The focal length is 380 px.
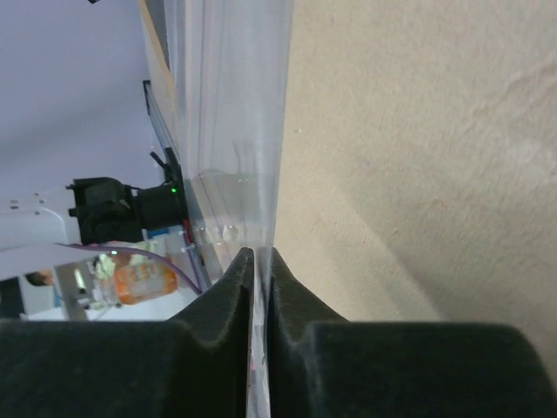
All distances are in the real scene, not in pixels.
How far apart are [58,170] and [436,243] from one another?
804 mm

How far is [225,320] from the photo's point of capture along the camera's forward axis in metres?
0.08

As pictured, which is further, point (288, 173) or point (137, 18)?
point (137, 18)

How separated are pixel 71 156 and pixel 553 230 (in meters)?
0.81

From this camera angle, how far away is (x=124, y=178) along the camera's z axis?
32.81 inches

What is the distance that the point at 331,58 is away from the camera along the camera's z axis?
147 mm

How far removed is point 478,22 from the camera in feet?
0.30

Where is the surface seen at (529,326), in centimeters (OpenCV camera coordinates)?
(6.3, 3.0, 9.7)

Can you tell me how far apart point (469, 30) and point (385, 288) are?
95 millimetres

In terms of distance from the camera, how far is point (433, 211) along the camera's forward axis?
0.386 ft

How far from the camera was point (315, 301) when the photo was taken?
0.295ft

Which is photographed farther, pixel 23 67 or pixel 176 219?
pixel 23 67

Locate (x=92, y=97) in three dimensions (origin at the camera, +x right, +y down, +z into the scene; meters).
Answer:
(-0.340, -0.204, 0.676)

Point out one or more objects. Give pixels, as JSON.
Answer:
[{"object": "pane", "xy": [234, 131]}]

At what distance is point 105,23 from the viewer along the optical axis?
602 millimetres

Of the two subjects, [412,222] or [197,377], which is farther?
[412,222]

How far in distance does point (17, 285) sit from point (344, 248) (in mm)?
1337

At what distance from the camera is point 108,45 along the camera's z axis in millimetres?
626
